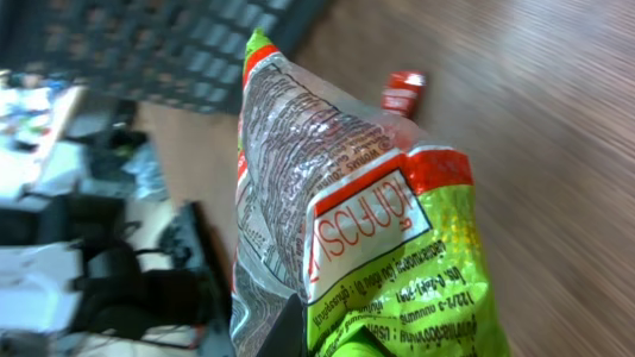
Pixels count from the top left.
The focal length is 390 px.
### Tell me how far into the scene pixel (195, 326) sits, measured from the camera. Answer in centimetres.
41.8 centimetres

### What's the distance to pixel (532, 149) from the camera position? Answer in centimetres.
26.5 centimetres

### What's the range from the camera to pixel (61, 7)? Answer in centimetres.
33.3 centimetres

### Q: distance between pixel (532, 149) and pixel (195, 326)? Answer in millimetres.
366 millimetres

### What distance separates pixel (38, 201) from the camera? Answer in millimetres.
2418 millimetres

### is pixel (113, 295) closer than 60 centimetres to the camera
yes

